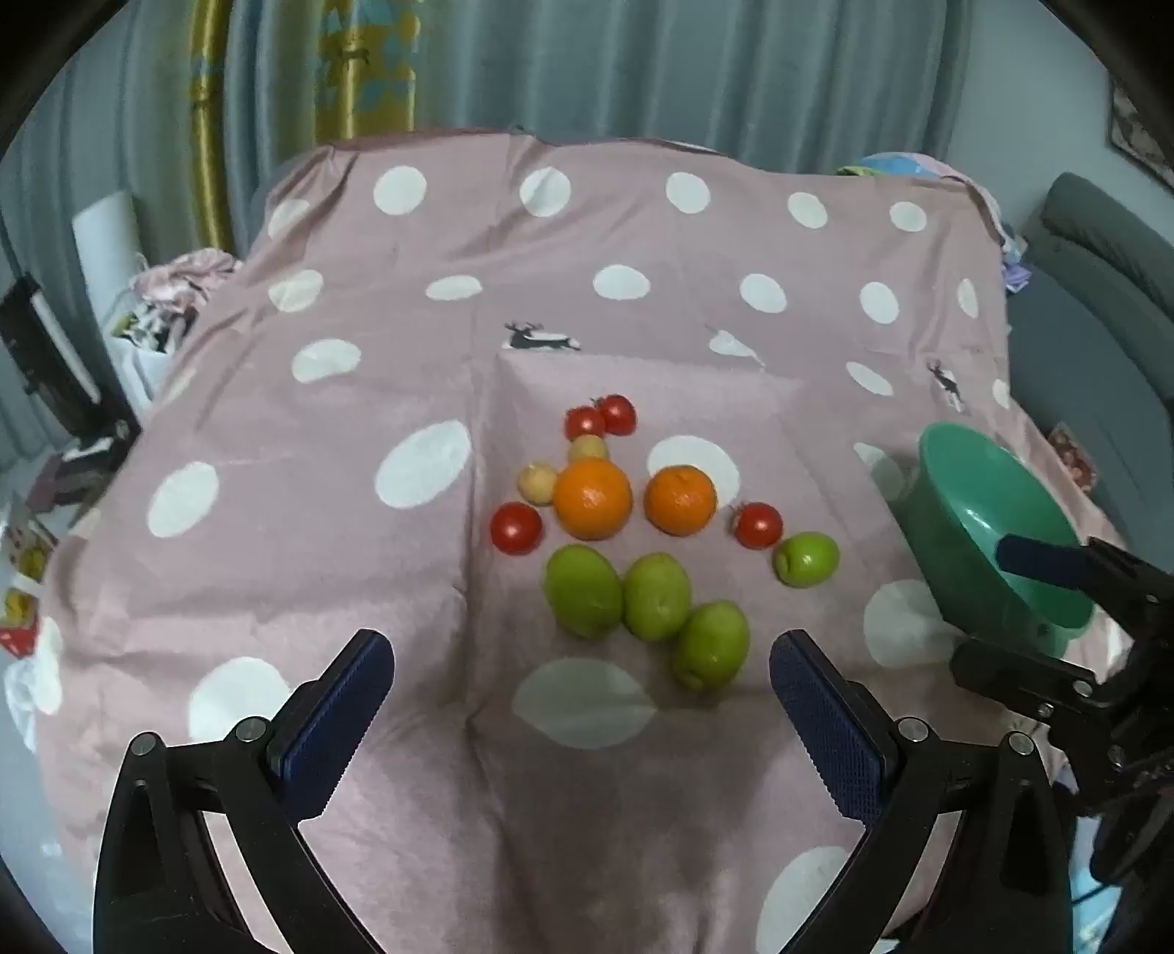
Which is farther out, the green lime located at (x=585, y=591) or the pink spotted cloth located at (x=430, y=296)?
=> pink spotted cloth
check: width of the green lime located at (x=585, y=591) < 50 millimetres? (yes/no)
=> Yes.
